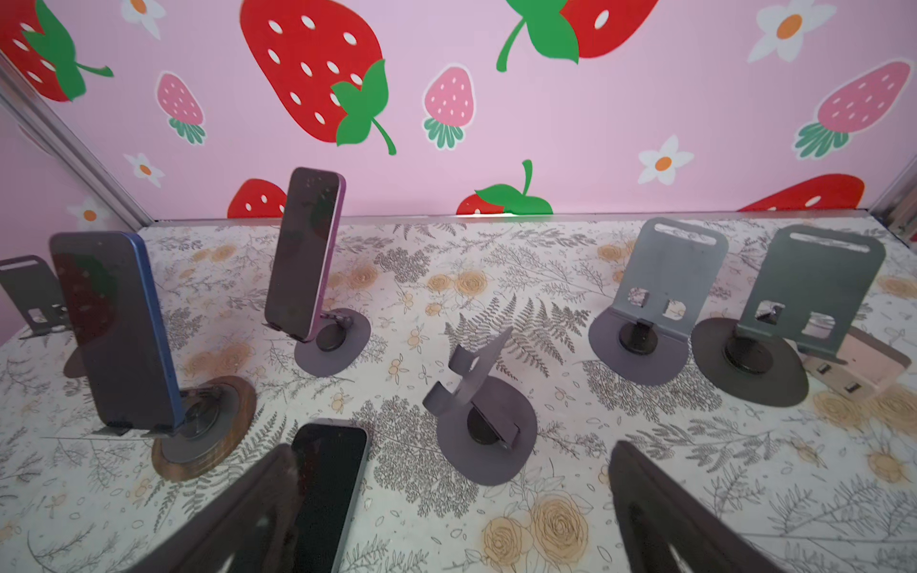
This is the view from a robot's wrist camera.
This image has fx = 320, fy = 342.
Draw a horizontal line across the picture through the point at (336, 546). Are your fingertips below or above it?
Above.
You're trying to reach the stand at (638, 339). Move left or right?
Right.
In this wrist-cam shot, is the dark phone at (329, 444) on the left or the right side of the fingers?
Left.
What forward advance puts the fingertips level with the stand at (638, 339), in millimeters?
186 millimeters.
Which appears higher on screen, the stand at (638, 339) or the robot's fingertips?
The stand at (638, 339).
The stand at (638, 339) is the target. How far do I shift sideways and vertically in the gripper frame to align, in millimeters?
Right 181 millimeters; down 100 millimeters.
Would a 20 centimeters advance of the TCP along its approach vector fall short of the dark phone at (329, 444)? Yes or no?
No.
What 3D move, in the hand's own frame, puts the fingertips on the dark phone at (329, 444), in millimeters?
Left 105 millimeters; down 160 millimeters; forward 129 millimeters.
